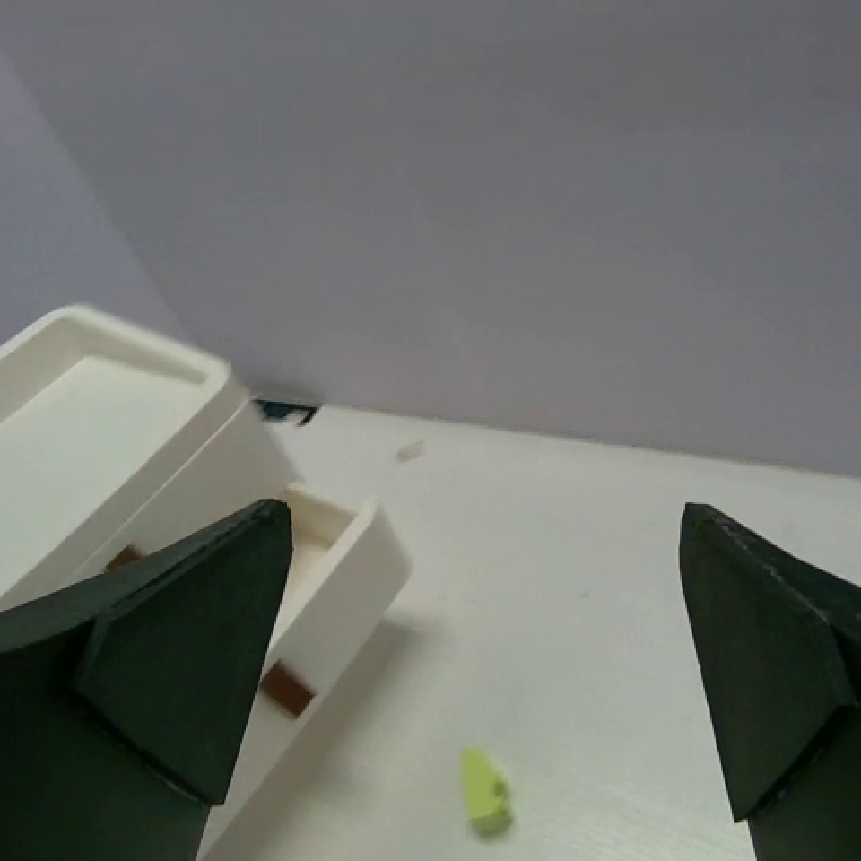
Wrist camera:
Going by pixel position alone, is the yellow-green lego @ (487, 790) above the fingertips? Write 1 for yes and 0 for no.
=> 0
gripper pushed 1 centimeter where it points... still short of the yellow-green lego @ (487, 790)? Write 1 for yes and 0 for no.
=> 1
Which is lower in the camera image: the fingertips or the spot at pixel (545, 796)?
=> the spot at pixel (545, 796)
